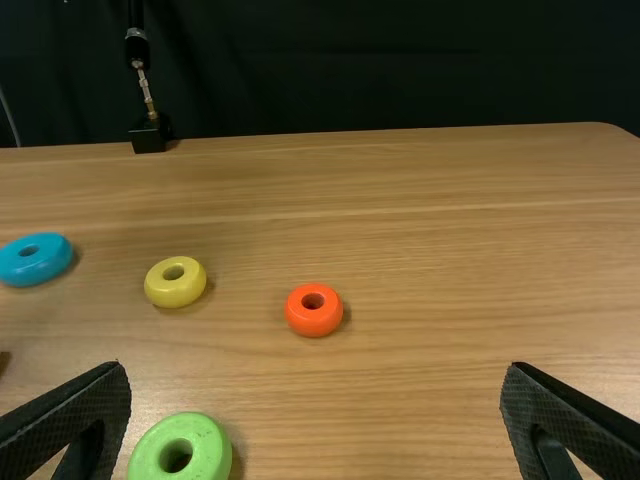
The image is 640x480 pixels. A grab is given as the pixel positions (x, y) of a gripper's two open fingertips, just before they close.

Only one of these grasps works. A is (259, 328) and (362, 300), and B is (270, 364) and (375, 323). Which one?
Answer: A

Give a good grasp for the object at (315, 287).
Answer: [[272, 319], [357, 315]]

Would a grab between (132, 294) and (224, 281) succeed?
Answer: Yes

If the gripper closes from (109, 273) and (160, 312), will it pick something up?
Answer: No

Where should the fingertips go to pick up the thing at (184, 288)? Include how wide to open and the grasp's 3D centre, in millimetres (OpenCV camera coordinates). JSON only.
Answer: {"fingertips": [[135, 302], [218, 274]], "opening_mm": 70, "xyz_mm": [-114, 39, 326]}

